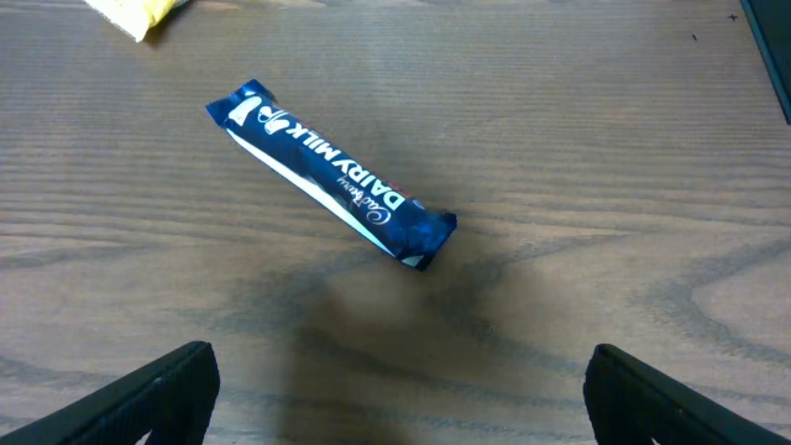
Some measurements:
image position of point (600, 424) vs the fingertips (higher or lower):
lower
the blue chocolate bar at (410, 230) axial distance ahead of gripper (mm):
99
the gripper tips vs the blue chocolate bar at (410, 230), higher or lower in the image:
lower
